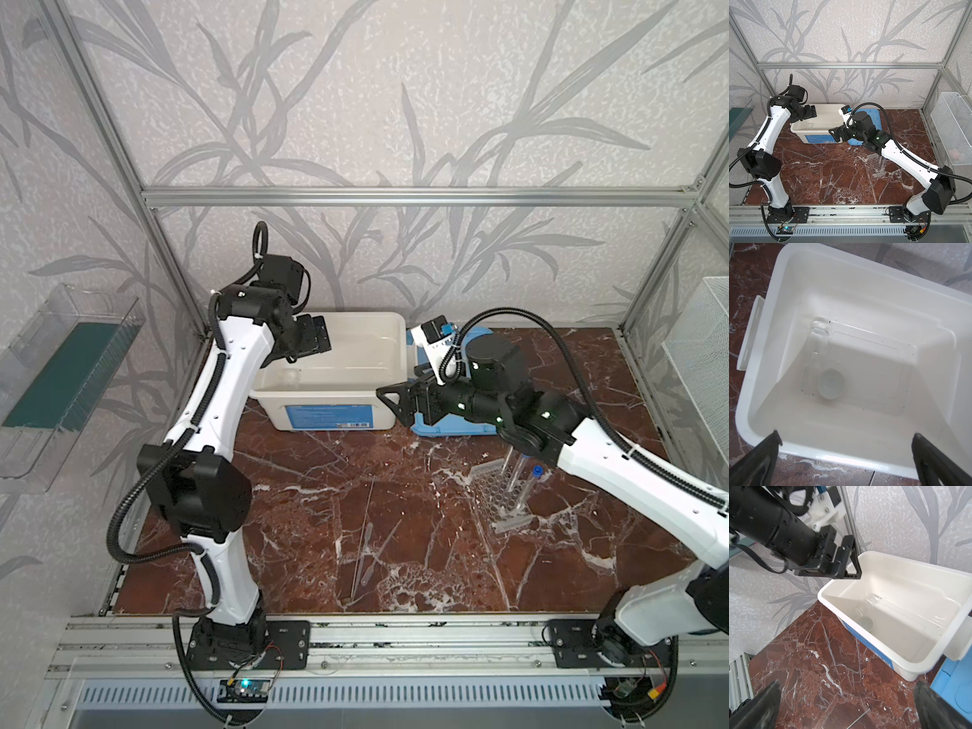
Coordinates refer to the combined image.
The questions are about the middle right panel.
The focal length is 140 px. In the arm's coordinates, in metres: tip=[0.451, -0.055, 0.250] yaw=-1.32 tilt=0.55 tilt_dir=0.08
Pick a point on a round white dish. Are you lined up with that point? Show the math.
Round white dish: pixel (832, 383)
Where the gripper would land: (833, 394)
Gap right in the image ≈ -0.002 m
Gap up in the image ≈ 0.023 m
Image right, in the arm's axes = (cos(yaw), sin(yaw)) = (cos(-1.32), sin(-1.32)) = (0.248, -0.969)
Image up, in the arm's axes = (-sin(yaw), cos(yaw)) = (0.969, 0.248)
Move = gap right · image right + gap up · image up = -0.002 · (0.248, -0.969) + 0.023 · (0.969, 0.248) = (0.022, 0.008) m
New position = tip + move = (0.451, -0.055) + (0.022, 0.008) = (0.473, -0.047) m
Distance to move = √(0.022² + 0.008²) = 0.023 m
Lined up (within 0.02 m)? 0.023 ≥ 0.02, so no
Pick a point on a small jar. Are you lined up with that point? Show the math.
Small jar: pixel (818, 341)
Where the gripper would land: (833, 394)
Gap right in the image ≈ -0.035 m
Gap up in the image ≈ 0.118 m
Image right, in the arm's axes = (cos(yaw), sin(yaw)) = (cos(-1.32), sin(-1.32)) = (0.248, -0.969)
Image up, in the arm's axes = (-sin(yaw), cos(yaw)) = (0.969, 0.248)
Move = gap right · image right + gap up · image up = -0.035 · (0.248, -0.969) + 0.118 · (0.969, 0.248) = (0.106, 0.063) m
New position = tip + move = (0.451, -0.055) + (0.106, 0.063) = (0.557, 0.008) m
Distance to move = √(0.106² + 0.063²) = 0.123 m
Lined up (within 0.02 m)? 0.123 ≥ 0.02, so no
